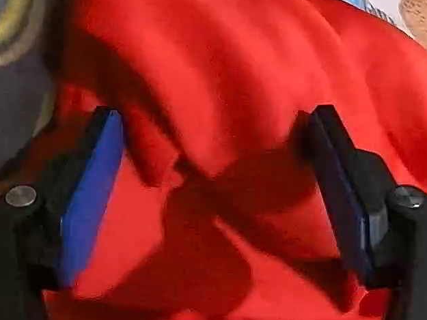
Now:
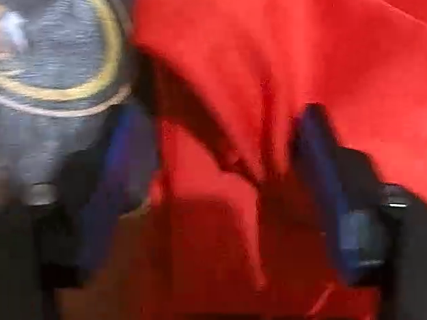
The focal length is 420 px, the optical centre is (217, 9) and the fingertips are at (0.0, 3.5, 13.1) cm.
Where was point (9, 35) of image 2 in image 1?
out of view
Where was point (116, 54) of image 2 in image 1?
[21, 5]
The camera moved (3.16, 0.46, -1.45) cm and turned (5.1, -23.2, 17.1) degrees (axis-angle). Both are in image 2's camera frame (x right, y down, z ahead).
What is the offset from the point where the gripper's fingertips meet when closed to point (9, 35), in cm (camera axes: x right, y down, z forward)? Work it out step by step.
Same point in image 1: out of view, so can't triangulate
Estimated depth ≈ 14.1 cm
Right of the camera ≈ -7.7 cm
Down from the camera ≈ 1.0 cm
From the fingertips = (right, down, depth) - fingertips = (-7.7, 1.0, 14.1) - (0.0, 3.5, 13.1) = (-7.7, -2.5, 1.0) cm
Is that point where the fingertips would close? no
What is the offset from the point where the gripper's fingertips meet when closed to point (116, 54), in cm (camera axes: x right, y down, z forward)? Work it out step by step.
Same point in image 1: (21, 5)
Lens distortion: too large to triangulate
Estimated depth ≈ 15.6 cm
Right of the camera = (x - centre x) × depth / focal length = (116 - 217) × 15.6 / 420 = -3.8 cm
Down from the camera = (y - centre y) × depth / focal length = (54 - 9) × 15.6 / 420 = 1.7 cm
From the fingertips = (right, down, depth) - fingertips = (-3.8, 1.7, 15.6) - (0.0, 3.5, 13.1) = (-3.8, -1.8, 2.5) cm
Is that point where the fingertips would close? no
